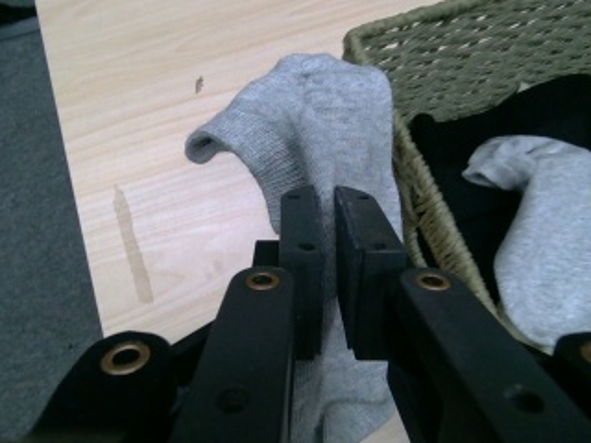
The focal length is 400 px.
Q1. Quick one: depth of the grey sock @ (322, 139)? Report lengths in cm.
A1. 13.0

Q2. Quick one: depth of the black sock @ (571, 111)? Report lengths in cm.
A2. 27.8

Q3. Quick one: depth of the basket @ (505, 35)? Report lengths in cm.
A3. 22.9

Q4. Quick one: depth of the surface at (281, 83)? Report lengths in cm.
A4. 13.9

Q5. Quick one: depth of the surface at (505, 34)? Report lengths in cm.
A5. 22.8

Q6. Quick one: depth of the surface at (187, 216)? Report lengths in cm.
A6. 28.9

